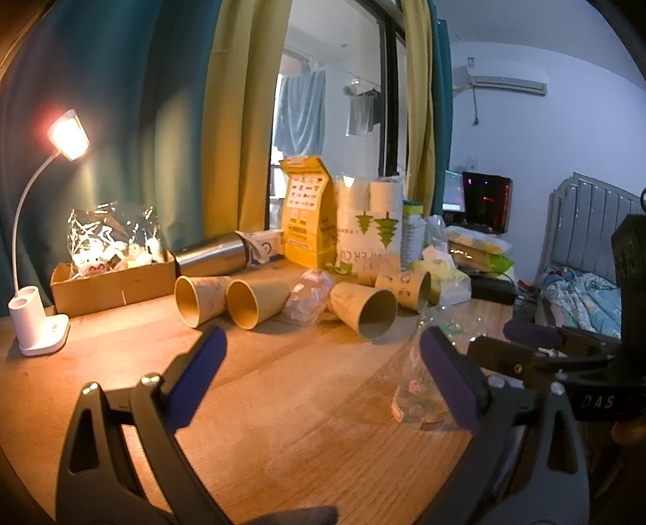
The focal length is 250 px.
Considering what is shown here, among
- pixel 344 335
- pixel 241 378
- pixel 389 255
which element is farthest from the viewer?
pixel 389 255

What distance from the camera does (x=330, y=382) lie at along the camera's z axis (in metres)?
0.239

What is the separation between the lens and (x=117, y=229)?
15.64 inches

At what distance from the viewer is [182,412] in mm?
63

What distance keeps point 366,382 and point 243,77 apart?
718 millimetres

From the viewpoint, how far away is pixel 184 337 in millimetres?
299

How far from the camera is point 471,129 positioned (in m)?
1.981

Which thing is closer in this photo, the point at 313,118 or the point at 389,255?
the point at 389,255

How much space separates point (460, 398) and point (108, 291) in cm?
50.0

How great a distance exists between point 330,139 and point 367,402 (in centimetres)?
183.7

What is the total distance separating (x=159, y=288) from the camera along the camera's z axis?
1.315 ft

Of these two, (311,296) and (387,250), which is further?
(387,250)

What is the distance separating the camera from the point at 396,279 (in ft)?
1.286

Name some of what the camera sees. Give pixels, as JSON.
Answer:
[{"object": "lit desk lamp", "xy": [28, 322]}]

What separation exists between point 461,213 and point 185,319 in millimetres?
2069

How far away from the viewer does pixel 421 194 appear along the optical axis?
129.3cm

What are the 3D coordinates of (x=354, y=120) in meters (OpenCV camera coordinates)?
(0.285, -1.182, 1.755)

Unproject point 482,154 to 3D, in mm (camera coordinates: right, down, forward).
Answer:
(1675, -1150, 1961)
